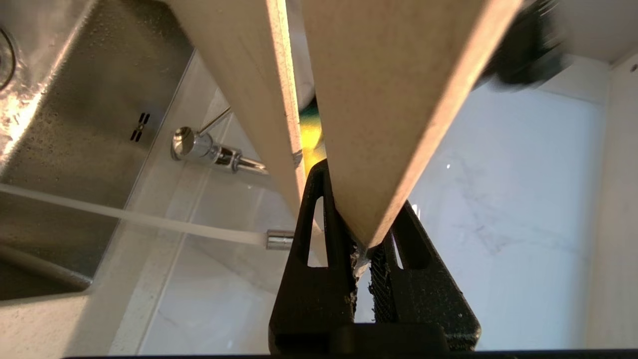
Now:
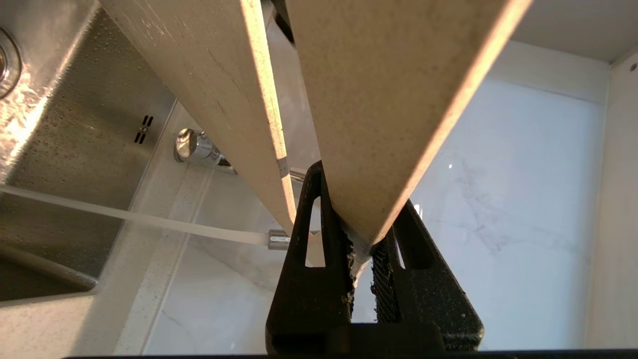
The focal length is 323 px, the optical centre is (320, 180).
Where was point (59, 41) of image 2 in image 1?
[54, 36]
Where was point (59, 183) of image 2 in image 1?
[53, 181]
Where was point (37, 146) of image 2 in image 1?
[31, 143]
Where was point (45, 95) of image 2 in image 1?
[39, 92]
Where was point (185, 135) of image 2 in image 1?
[182, 133]
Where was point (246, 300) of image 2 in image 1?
[243, 300]
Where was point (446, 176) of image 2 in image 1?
[446, 175]
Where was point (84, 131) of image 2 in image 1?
[79, 128]
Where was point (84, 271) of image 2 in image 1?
[79, 271]
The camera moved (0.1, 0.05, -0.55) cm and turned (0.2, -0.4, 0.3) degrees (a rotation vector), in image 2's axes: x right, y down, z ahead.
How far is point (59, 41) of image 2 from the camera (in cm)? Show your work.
Match in image 1: (54, 36)
Lens distortion: small
Corrected for the turn = (54, 36) rotated by (-0.2, 0.4, -0.3) degrees = (57, 40)
Shift in x = 57 − 59 = -2 px, too small to triangulate
Depth by eye ≈ 52.7 cm
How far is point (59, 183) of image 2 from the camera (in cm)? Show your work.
Match in image 1: (53, 181)
Lens distortion: small
Corrected for the turn = (53, 181) rotated by (-0.2, 0.4, -0.3) degrees = (57, 184)
Shift in x = 57 − 59 = -2 px, too small to triangulate
Depth by eye ≈ 50.2 cm
